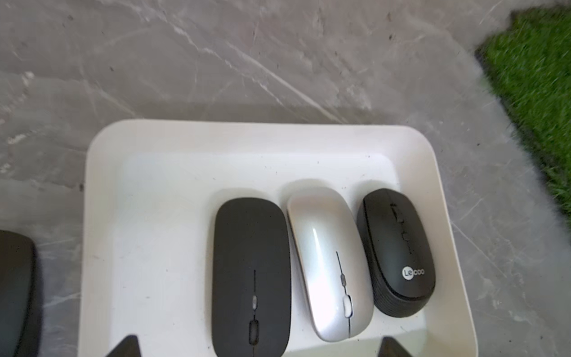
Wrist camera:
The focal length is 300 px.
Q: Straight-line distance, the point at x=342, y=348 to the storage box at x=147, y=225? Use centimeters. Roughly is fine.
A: About 18 cm, straight-line.
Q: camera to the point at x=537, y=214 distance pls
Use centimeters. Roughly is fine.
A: The point at x=537, y=214 sits about 36 cm away.
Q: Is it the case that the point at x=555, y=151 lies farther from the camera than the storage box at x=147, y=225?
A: Yes
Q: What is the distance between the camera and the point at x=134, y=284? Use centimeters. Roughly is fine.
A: 21 cm from the camera.
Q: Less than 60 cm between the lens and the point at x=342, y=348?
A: Yes
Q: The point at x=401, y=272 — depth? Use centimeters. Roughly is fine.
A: It's roughly 24 cm from the lens.
